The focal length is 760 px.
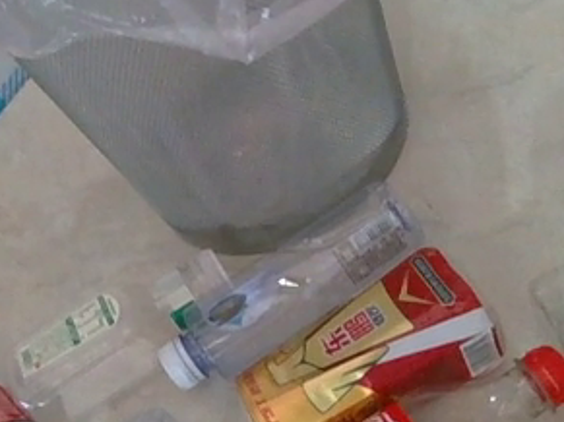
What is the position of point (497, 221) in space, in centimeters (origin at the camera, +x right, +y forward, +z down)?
(13.7, 50.1, 0.7)

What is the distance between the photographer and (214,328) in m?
0.47

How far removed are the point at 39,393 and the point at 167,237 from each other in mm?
167

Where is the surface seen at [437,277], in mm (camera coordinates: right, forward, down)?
(82, 411, 36)

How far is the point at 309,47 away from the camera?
446 millimetres

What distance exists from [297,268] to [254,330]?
0.05m

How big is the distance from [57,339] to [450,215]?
274mm

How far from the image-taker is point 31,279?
632 mm

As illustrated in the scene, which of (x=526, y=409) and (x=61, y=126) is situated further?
(x=61, y=126)

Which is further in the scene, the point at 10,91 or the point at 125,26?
the point at 10,91

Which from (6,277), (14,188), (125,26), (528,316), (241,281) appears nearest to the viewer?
(125,26)

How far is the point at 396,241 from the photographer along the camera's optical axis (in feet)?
1.53

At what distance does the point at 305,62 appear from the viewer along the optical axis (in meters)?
0.45

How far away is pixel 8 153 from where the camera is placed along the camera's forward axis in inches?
30.11

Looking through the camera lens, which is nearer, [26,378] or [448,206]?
[26,378]

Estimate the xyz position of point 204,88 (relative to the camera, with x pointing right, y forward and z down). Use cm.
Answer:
(-4.4, 43.0, -6.9)

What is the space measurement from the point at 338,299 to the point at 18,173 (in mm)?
413

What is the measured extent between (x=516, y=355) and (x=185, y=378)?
0.647ft

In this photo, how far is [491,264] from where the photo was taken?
48.3 cm

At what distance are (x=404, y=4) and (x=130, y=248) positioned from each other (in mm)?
314

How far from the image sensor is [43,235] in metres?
0.66

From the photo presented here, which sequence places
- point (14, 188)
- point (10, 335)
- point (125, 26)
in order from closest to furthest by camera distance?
point (125, 26) < point (10, 335) < point (14, 188)

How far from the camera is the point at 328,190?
521 mm
